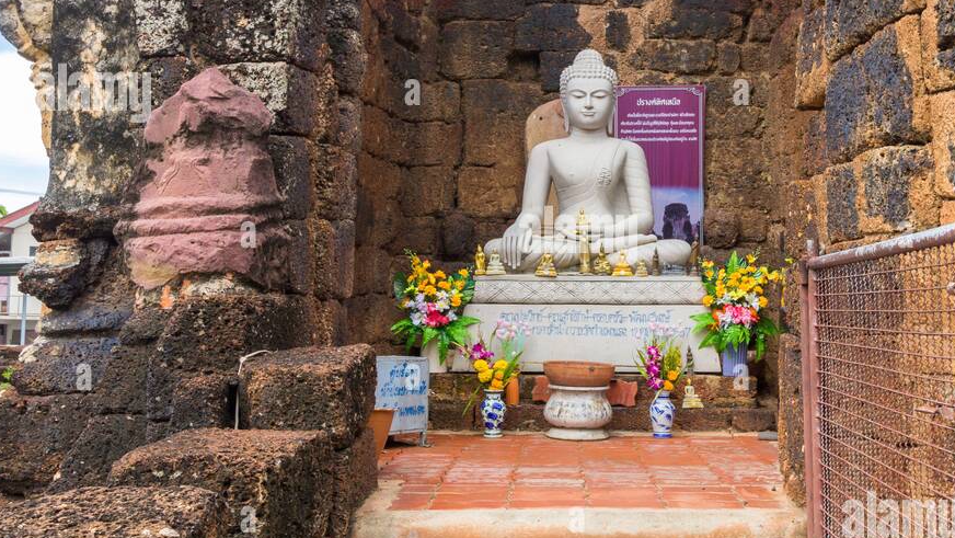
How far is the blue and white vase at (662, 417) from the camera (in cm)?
573.8
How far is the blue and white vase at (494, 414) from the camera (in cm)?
568.8
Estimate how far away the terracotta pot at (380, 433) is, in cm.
487.9
